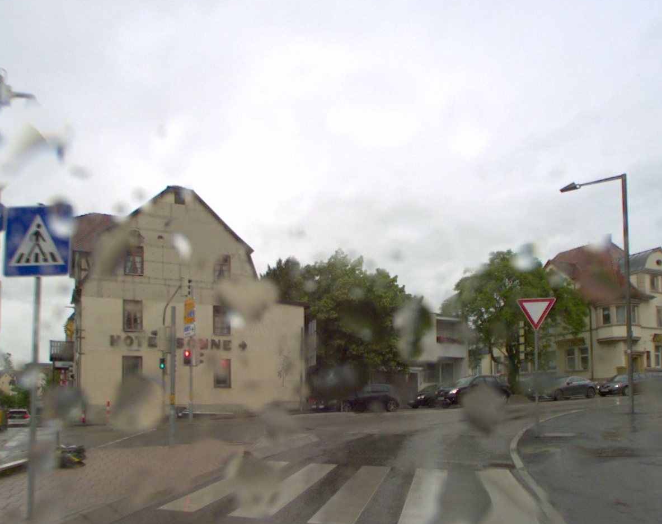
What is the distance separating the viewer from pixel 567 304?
45.4 meters

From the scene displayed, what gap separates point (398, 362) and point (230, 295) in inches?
475

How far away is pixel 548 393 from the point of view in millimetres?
32056

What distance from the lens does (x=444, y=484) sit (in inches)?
291

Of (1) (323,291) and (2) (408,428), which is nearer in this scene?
(2) (408,428)

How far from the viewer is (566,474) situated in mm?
8024

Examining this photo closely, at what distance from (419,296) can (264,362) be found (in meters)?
13.3

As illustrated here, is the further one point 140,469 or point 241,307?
point 241,307

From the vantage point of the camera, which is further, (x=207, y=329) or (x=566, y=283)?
(x=566, y=283)

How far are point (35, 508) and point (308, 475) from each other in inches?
181

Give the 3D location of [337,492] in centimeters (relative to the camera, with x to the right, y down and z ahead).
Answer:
(7, 301, 688)

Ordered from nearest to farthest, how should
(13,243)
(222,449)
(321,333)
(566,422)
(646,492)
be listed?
(13,243)
(646,492)
(222,449)
(566,422)
(321,333)

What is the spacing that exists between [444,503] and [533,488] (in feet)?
5.38

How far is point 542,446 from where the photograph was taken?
1068cm

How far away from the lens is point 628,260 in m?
4.35

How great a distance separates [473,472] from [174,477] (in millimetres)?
4734

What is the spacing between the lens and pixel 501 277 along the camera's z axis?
4652 cm

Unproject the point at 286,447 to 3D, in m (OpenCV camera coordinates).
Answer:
(-0.99, 3.93, 11.20)

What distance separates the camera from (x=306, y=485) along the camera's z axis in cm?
725

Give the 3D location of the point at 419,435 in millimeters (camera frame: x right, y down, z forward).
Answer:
(2292, 4454, 13882)

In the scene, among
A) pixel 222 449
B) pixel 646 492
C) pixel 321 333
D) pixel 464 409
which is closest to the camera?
pixel 646 492

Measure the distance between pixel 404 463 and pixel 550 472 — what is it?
235 cm

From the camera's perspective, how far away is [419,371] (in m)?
44.3
